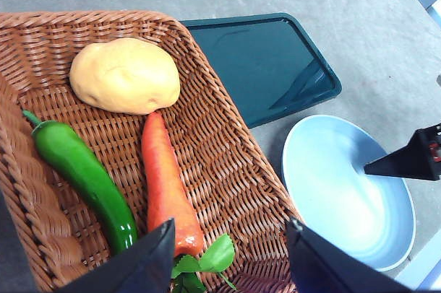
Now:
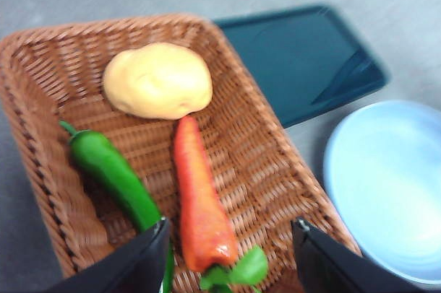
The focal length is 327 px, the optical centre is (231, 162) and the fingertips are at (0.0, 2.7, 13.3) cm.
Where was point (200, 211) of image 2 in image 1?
[168, 204]
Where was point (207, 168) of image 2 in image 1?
[174, 163]
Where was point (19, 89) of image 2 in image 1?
out of view
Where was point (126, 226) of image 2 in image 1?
[90, 219]
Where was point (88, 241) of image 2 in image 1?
[53, 231]
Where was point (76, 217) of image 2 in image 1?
[41, 207]
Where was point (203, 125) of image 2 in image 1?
[169, 123]
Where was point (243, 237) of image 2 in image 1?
[207, 230]
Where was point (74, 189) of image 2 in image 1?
[38, 180]
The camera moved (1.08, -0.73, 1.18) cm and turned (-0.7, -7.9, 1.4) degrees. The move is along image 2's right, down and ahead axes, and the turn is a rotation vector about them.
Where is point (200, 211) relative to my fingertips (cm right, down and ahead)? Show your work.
Same point in image 1: (168, 204)
Lens distortion: small
With the camera's turn undone = (168, 204) rotated by (0.7, 7.9, -1.4) degrees = (215, 200)
Disparity in x = 215 − 200 = 15 px
Pixels from centre = 215 − 231 = -16 px
Depth = (focal length × move right − pixels from centre × move ahead) ÷ disparity = (327 × 1.08 − (-16) × 1.18) ÷ 15 = (353.16 − (-18.88)) ÷ 15 = 372.04 ÷ 15 = 24.8 cm
Right of the camera = (x − centre x) × depth ÷ focal length = (200 − 231) × 24.8 ÷ 327 = -2.4 cm
Down from the camera = (y − centre y) × depth ÷ focal length = (211 − 162) × 24.8 ÷ 327 = 3.7 cm
Offset = (right, down, depth) − fingertips = (-2.4, 3.7, 24.8) − (0.0, 2.7, 13.3) = (-2.4, 1.0, 11.5) cm
Between the fingers? no
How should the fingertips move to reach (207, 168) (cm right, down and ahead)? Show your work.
Same point in image 1: (174, 163)
Lens distortion: small
With the camera's turn undone = (174, 163) rotated by (0.7, 7.9, -1.4) degrees = (220, 160)
Disparity in x = 220 − 207 = 13 px
Pixels from centre = 220 − 231 = -11 px
Depth = (focal length × move right − pixels from centre × move ahead) ÷ disparity = (327 × 1.08 − (-11) × 1.18) ÷ 13 = (353.16 − (-12.98)) ÷ 13 = 366.14 ÷ 13 = 28.2 cm
Right of the camera = (x − centre x) × depth ÷ focal length = (207 − 231) × 28.2 ÷ 327 = -2.1 cm
Down from the camera = (y − centre y) × depth ÷ focal length = (168 − 162) × 28.2 ÷ 327 = 0.5 cm
Offset = (right, down, depth) − fingertips = (-2.1, 0.5, 28.2) − (0.0, 2.7, 13.3) = (-2.1, -2.2, 14.9) cm
Between the fingers? no
